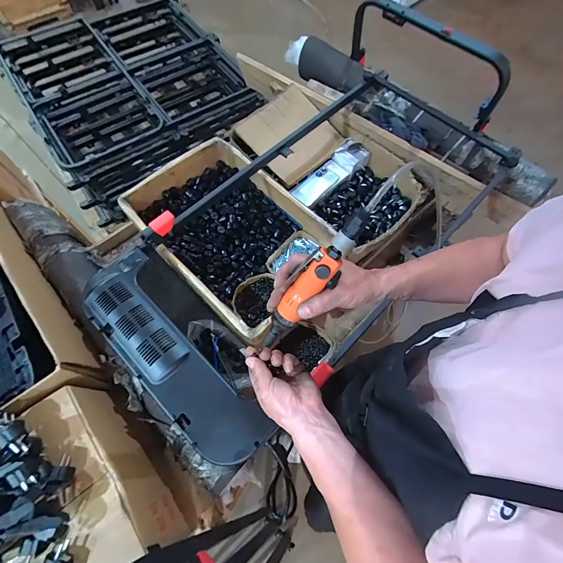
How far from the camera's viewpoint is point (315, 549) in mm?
1260

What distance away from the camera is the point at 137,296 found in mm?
638

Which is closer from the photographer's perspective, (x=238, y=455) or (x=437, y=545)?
(x=437, y=545)

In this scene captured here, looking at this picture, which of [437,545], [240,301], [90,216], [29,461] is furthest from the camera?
[90,216]

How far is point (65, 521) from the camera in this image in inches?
17.79

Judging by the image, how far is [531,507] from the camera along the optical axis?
0.663ft

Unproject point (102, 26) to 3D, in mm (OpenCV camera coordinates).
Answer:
(-1142, -1632, 1999)

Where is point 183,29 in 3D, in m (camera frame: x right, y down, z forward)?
(-0.678, -1.737, 2.160)

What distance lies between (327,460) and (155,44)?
9.092 feet

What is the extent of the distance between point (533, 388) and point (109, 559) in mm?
593

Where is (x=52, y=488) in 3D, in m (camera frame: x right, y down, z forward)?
(-0.345, 0.312, 0.471)

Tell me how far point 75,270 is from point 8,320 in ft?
0.514

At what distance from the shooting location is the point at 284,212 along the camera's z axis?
2.957ft

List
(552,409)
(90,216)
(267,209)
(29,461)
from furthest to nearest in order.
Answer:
(90,216)
(267,209)
(29,461)
(552,409)

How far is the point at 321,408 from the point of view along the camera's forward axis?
465mm

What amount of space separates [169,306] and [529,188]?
106.5 centimetres

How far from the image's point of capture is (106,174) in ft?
4.926

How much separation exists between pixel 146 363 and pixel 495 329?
54.7 centimetres

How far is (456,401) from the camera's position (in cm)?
30.8

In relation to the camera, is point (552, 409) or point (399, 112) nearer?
point (552, 409)

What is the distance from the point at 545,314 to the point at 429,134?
79.1 centimetres

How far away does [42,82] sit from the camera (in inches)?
75.74
